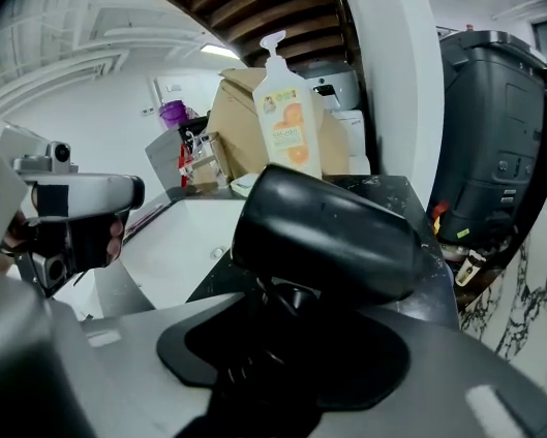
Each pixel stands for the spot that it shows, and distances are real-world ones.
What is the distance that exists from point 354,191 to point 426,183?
0.44 m

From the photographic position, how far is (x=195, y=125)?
734 millimetres

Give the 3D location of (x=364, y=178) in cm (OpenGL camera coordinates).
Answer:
(20.5, 9.4, -31.4)

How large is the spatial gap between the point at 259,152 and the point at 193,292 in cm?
36.9

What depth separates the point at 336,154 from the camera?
480 mm

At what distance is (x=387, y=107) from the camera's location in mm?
677

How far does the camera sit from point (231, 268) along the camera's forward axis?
207 millimetres

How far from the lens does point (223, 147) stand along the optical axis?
45.0 centimetres

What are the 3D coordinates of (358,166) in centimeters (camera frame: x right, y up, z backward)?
(38.1, 24.0, -62.9)

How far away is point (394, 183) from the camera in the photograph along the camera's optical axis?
26.8 cm

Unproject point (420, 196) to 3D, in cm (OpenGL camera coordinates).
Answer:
(57.0, 9.0, -45.9)

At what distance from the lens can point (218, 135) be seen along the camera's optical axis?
1.397 ft

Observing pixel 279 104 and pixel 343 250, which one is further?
pixel 279 104

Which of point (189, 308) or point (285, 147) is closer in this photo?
point (189, 308)

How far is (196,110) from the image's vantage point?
2.34m

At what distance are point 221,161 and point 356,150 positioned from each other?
75.9cm

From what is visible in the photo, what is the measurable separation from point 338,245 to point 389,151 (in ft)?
3.44

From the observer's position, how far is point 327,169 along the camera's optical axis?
15.34 inches

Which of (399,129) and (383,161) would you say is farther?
(383,161)

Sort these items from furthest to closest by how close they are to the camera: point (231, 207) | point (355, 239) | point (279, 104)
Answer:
point (231, 207) → point (279, 104) → point (355, 239)

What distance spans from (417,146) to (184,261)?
83.1cm

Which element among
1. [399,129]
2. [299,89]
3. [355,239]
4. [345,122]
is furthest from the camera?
[345,122]

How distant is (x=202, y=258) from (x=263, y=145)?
367 mm
